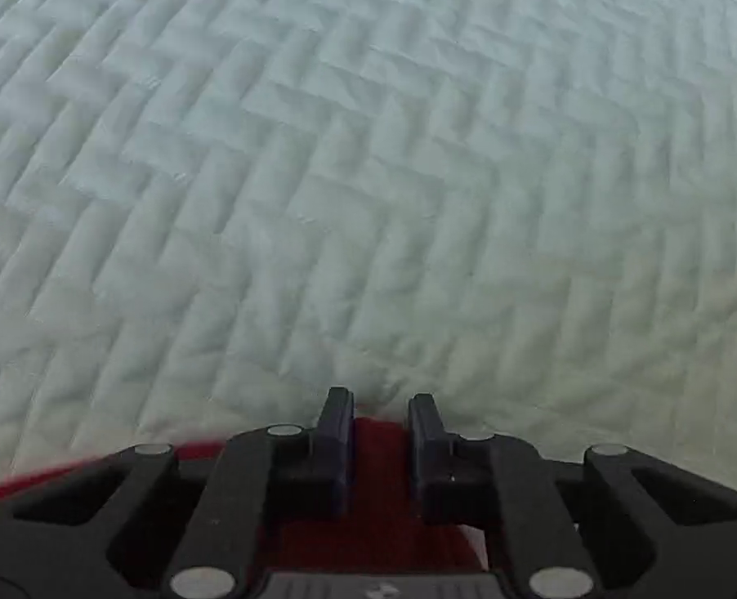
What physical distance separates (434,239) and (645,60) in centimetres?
12.3

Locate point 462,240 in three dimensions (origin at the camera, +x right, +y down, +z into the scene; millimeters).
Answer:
(27, -17, 173)

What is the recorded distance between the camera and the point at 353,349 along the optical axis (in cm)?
15.9

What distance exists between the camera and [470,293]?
168mm

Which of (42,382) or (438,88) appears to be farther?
(438,88)

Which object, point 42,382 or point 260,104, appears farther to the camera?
point 260,104

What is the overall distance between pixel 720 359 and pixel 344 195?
12.7 cm

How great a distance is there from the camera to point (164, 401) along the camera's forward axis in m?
0.150

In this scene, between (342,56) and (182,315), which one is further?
(342,56)

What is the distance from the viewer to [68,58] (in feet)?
0.609

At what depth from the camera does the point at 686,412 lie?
0.160 metres

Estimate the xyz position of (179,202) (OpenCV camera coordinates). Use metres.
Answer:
(-0.055, -0.028, 0.170)

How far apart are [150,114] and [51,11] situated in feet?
0.246

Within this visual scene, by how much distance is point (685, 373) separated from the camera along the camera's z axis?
0.540ft

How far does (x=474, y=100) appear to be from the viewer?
193 millimetres

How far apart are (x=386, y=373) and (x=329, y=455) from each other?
59 millimetres

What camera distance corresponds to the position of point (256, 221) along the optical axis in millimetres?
170

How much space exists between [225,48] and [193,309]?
94mm

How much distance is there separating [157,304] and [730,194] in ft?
0.637

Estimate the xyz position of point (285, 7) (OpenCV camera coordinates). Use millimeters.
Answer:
(-31, -105, 201)

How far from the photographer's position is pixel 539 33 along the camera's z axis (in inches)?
8.17
